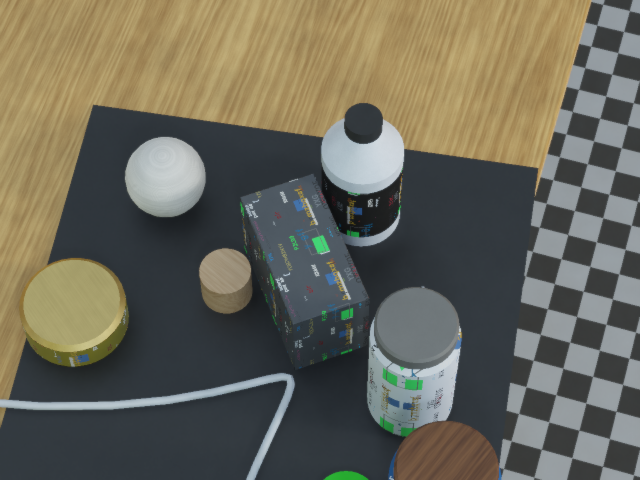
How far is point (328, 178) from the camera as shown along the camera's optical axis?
1.40 meters

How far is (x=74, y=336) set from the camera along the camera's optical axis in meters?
1.39

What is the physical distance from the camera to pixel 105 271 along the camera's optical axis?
1.42m

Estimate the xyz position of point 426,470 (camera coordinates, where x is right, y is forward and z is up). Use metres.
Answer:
(0.074, 1.224, -0.161)

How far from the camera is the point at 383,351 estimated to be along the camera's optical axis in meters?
1.28

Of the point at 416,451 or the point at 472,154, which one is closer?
the point at 416,451

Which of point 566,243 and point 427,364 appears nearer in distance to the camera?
point 427,364

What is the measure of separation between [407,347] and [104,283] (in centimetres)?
27.8

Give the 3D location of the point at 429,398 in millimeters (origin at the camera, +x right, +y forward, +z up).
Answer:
(82, 1317, -119)

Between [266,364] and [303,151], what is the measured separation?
0.20 metres

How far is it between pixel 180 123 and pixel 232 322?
0.659 ft

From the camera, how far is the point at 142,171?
1434 millimetres

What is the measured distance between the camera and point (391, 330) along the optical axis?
1277 millimetres

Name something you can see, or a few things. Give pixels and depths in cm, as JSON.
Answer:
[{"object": "bottle", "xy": [363, 175], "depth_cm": 137.9}, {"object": "can", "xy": [74, 312], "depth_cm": 139.8}]

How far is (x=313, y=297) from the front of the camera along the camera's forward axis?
53.16 inches

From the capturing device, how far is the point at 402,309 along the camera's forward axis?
4.217 feet

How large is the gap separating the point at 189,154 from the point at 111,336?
16.5 cm
